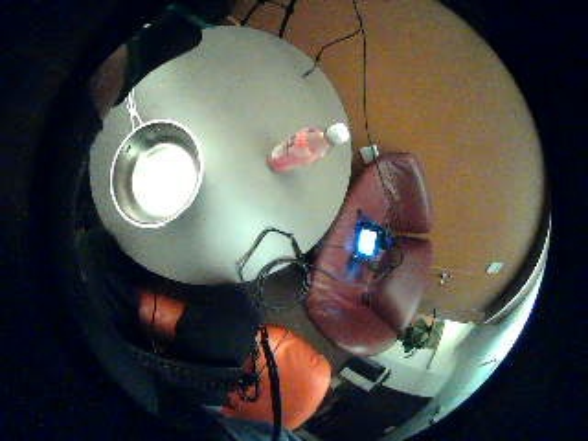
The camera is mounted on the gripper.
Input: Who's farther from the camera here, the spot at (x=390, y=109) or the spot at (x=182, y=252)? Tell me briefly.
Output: The spot at (x=390, y=109), by depth.
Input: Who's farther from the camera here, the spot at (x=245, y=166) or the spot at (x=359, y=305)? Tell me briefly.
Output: The spot at (x=359, y=305), by depth.
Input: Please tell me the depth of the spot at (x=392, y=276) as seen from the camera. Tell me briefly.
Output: The spot at (x=392, y=276) sits about 64.3 centimeters away.
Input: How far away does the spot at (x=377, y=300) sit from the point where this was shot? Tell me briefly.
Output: Maybe 61.5 centimeters.
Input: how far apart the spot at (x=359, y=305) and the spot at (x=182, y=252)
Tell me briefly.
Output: Roughly 65.1 centimeters.
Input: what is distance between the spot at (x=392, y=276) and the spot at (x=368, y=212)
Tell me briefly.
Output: Around 42.9 centimeters.
